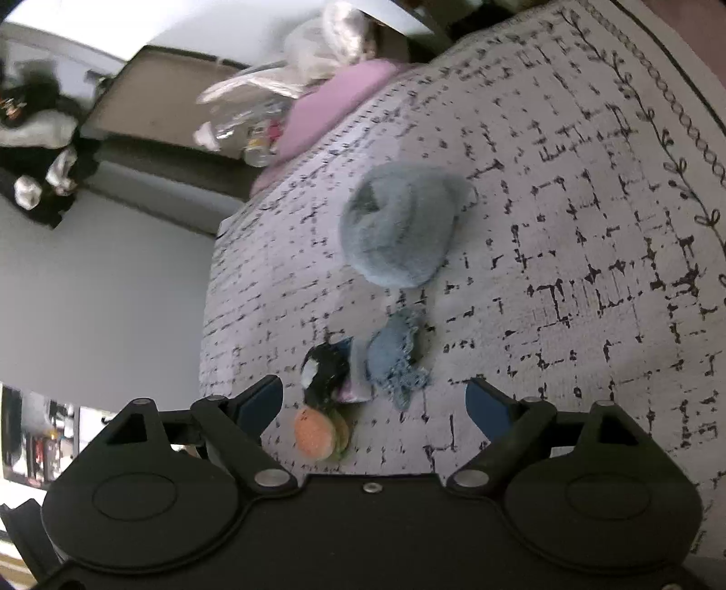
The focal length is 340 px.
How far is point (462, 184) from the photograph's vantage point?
22.3 cm

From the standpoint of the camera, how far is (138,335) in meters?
1.150

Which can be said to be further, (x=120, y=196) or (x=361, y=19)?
(x=120, y=196)

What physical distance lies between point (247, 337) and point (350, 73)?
0.390m

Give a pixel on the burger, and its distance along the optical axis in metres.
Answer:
(317,433), 0.250 metres

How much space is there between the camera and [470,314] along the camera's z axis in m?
0.205

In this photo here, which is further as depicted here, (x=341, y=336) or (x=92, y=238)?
(x=92, y=238)

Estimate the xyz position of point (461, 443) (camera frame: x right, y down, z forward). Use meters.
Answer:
(0.053, 0.086, 0.185)

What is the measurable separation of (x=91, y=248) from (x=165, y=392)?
0.687 m

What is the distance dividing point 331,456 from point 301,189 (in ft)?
1.006

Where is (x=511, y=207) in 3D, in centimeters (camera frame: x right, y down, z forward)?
(9.0, -6.0, 20.1)

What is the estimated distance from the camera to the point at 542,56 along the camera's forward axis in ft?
0.660

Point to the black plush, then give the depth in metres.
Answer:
[325, 370], 0.247 metres

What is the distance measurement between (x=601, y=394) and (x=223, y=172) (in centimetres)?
70.9

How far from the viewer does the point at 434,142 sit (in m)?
0.262

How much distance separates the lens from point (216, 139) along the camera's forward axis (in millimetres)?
564

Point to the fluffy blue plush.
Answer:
(399,223)

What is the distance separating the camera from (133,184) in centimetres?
108.3

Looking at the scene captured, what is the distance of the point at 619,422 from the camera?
0.066m

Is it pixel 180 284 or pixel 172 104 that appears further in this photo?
pixel 180 284
